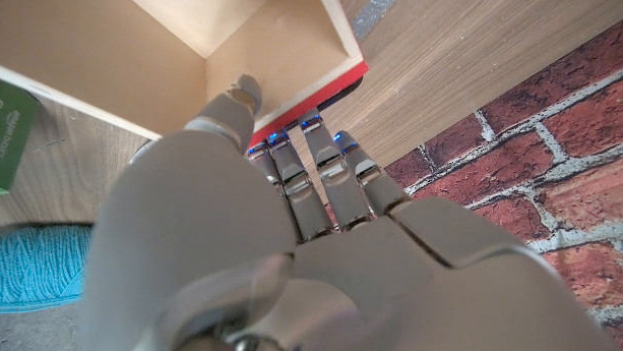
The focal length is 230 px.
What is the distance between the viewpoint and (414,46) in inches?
9.00

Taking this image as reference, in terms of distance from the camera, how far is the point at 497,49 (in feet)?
0.853

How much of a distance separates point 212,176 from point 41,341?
3.559ft

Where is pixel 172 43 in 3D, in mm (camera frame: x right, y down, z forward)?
(-99, -86, 159)

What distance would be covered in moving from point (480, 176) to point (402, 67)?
0.216 metres

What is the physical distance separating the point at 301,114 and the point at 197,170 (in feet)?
0.283

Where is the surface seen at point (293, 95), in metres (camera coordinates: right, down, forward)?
(-0.010, -0.040, 0.124)

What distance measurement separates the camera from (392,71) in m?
0.250

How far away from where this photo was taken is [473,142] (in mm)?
361

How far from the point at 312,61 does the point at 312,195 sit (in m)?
0.067

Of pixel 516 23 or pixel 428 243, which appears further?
pixel 516 23

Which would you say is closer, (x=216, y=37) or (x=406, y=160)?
(x=216, y=37)

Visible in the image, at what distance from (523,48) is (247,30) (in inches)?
12.25

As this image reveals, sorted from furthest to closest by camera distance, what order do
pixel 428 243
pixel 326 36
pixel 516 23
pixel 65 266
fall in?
pixel 65 266
pixel 516 23
pixel 326 36
pixel 428 243

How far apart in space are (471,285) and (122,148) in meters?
0.319

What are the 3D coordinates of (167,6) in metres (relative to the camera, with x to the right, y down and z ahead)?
(-0.097, -0.104, 0.152)

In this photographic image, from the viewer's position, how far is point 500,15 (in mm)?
223

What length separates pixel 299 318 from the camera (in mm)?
51

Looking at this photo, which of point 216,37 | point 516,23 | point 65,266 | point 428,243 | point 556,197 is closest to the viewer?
point 428,243

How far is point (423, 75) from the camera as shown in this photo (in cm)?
26.7

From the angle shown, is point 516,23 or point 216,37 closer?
point 216,37

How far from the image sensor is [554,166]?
0.289 metres

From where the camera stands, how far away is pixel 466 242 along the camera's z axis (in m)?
0.061
